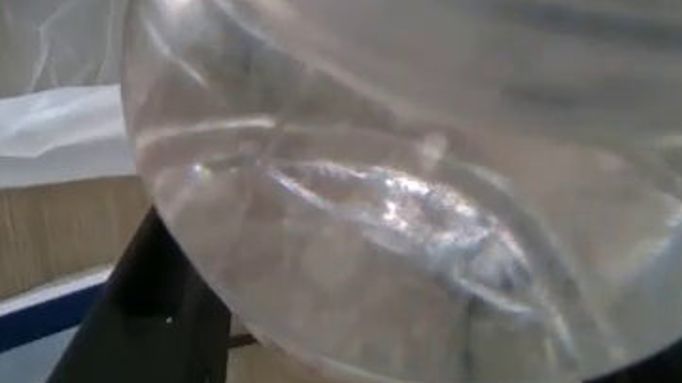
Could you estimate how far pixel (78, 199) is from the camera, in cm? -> 26.7 cm
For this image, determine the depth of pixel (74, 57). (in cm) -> 27.0 cm
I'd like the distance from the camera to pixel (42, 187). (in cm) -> 26.0 cm
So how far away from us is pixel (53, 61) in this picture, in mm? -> 265 mm
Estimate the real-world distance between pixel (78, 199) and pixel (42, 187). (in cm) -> 1.5 cm
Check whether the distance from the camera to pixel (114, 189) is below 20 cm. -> no
